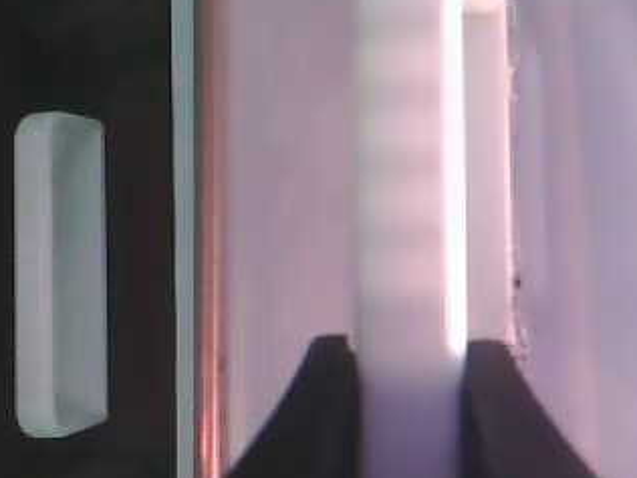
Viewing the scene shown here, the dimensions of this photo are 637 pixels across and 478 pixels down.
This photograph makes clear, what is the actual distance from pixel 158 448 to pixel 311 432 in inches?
9.66

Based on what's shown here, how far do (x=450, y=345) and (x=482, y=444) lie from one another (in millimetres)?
14

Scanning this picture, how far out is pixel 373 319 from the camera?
10.8 centimetres

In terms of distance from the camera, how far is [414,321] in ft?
0.349

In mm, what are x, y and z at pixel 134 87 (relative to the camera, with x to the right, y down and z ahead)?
(-62, -51, 336)

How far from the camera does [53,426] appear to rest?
0.311 meters

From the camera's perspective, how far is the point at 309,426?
0.311 ft

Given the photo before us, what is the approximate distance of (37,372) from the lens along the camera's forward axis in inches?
12.17

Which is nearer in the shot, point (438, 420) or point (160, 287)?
point (438, 420)

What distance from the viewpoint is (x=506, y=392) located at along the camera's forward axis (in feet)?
0.332

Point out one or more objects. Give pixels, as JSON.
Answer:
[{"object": "translucent purple drawer", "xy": [609, 172]}]

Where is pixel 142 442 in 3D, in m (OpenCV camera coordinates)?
(-0.055, 0.063, 0.331)

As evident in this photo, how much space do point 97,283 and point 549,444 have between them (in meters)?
0.259

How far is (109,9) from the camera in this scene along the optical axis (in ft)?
1.121

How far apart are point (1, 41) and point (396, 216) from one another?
284 millimetres

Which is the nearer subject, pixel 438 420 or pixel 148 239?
pixel 438 420

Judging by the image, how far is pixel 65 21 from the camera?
34.8 centimetres
